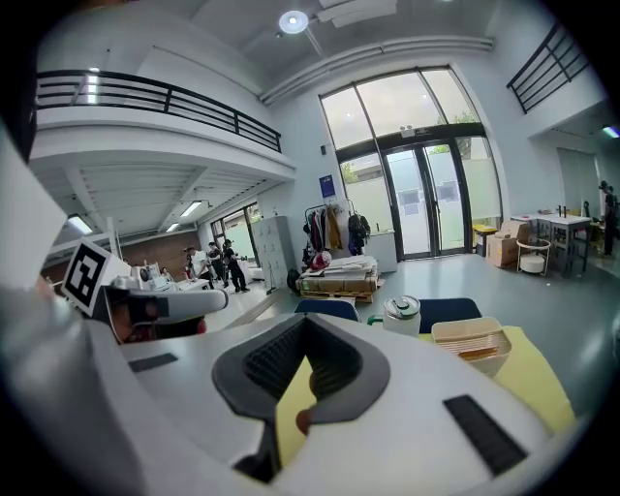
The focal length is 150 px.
[request] From this vantage point, how far off is the point at (x=439, y=183) in metres? A rough figure will do.
[reply] 2.3 meters or so.
[request] Give me the difference in range between the point at (x=264, y=294) and the point at (x=445, y=237), the first being farther. [metres] A rough figure will do.
[reply] 1.1 meters.
[request] Distance of the point at (x=417, y=209) from the lens in metres? A rough figure will do.
[reply] It's roughly 2.6 meters from the lens.
[request] How much farther off is the point at (x=180, y=206) than the point at (x=334, y=233) in metres? A rough figure will do.
[reply] Around 0.7 meters, I think.
